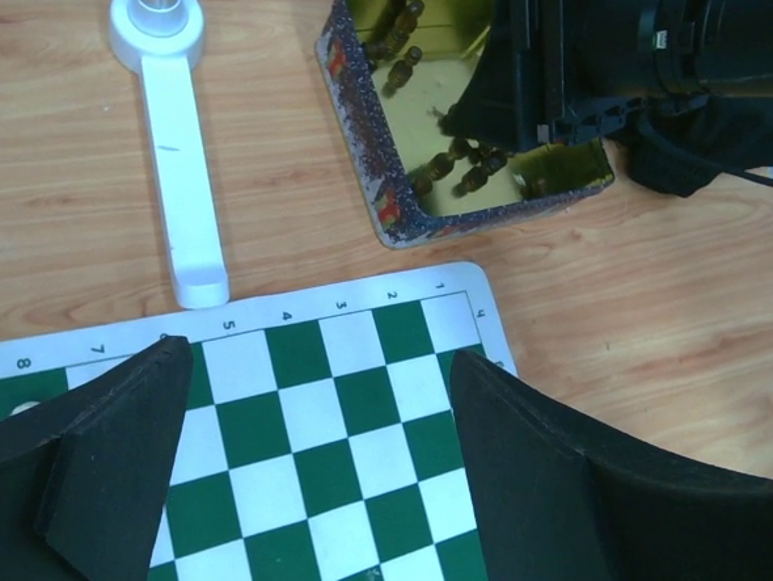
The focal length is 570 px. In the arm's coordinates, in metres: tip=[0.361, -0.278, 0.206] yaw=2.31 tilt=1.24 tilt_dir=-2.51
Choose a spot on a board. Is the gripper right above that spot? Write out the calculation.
Board: at (317, 501)
Spot straight below the gripper: (220, 427)
Error right in the picture ≈ 0.060 m
Error up in the picture ≈ -0.038 m
Picture right, in the arm's axes = (cos(yaw), sin(yaw)) = (cos(2.31), sin(2.31)) = (-0.674, 0.739)
Picture up, in the arm's axes = (-sin(yaw), cos(yaw)) = (-0.739, -0.674)
Move = error right * picture right + error up * picture up = 0.060 * (-0.674, 0.739) + (-0.038) * (-0.739, -0.674) = (-0.012, 0.070) m
Target = tip + move = (0.361, -0.278) + (-0.012, 0.070) = (0.349, -0.208) m
Distance to move = sqrt((-0.012)^2 + 0.070^2) = 0.071 m
Lined up (within 0.02 m)? 0.071 >= 0.02, so no
